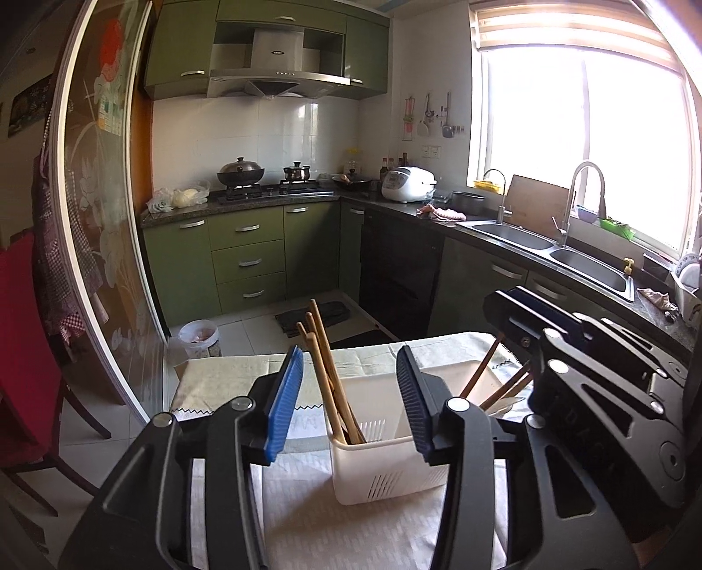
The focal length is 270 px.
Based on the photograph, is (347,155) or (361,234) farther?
(347,155)

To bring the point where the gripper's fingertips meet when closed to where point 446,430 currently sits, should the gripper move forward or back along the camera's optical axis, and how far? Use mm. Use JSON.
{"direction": "back", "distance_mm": 62}

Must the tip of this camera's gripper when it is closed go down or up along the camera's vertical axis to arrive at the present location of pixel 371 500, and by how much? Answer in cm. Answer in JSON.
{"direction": "down", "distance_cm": 19.2}

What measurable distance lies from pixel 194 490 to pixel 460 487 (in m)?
0.33

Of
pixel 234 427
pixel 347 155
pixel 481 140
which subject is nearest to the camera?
pixel 234 427

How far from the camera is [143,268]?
118.7 cm

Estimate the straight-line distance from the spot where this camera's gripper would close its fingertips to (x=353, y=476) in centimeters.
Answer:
12.0

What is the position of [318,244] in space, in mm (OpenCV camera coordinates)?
(-208, -293, 1811)

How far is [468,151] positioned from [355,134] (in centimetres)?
112.7

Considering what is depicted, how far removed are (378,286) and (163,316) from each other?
1391mm

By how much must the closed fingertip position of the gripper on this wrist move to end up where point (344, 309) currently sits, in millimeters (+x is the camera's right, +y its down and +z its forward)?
(-34, 119, 1786)

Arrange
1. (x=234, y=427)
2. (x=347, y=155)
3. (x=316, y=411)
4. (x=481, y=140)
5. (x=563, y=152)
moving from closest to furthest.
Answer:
1. (x=234, y=427)
2. (x=316, y=411)
3. (x=563, y=152)
4. (x=481, y=140)
5. (x=347, y=155)

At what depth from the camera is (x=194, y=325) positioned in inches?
54.16

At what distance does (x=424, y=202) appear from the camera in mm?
1523

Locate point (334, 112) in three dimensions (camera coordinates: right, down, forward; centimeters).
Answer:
(-12.7, -150.1, 195.7)

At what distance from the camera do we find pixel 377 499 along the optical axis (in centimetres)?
22.3

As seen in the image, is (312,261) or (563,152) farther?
(312,261)

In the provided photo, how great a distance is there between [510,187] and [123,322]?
6.454ft

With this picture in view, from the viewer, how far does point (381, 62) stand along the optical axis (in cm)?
156.0

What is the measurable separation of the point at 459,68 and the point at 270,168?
158.0cm

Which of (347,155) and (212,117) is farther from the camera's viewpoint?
(347,155)

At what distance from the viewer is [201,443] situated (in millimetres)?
61

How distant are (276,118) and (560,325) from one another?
2.23 metres

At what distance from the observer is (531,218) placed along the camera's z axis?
112.2 cm

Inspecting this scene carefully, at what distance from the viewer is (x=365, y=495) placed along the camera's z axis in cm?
20.8

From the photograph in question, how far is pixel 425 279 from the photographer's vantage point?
1.23m

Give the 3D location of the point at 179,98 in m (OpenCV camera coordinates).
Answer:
(-1.229, -1.371, 1.298)
